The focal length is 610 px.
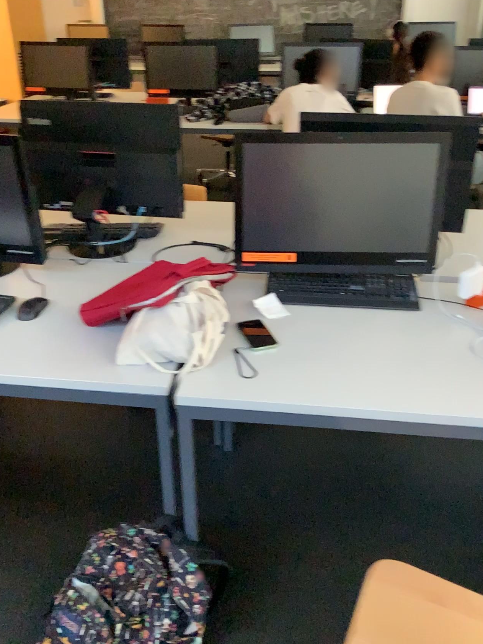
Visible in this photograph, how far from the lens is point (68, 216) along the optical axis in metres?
2.19

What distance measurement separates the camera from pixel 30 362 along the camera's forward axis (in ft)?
5.00

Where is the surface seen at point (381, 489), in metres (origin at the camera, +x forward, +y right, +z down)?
(2.13, 0.49, 0.58)

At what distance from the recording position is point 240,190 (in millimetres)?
1701

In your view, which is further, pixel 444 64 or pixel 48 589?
pixel 444 64

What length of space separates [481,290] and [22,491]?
1667 mm

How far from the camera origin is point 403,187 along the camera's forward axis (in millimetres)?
1691

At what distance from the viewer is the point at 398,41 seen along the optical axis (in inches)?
139

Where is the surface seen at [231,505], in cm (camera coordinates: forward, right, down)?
(208, -3, 62)

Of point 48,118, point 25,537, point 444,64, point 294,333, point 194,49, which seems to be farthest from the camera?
point 194,49

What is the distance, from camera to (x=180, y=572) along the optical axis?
1585 millimetres

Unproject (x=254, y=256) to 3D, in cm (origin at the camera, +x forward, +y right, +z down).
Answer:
(173, 4, -19)

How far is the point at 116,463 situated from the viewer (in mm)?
2251

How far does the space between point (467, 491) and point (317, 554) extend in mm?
607

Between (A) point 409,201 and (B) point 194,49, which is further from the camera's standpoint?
(B) point 194,49

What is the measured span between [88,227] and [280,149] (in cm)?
79

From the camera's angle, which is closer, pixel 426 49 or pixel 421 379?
pixel 421 379

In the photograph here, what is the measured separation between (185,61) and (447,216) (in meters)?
3.07

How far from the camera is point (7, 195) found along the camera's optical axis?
180 cm

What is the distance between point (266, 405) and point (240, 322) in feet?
1.21

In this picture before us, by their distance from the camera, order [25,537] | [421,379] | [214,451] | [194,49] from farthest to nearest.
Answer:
1. [194,49]
2. [214,451]
3. [25,537]
4. [421,379]

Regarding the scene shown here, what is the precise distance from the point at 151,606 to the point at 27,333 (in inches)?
30.6

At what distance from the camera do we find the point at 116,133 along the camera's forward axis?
6.82 ft
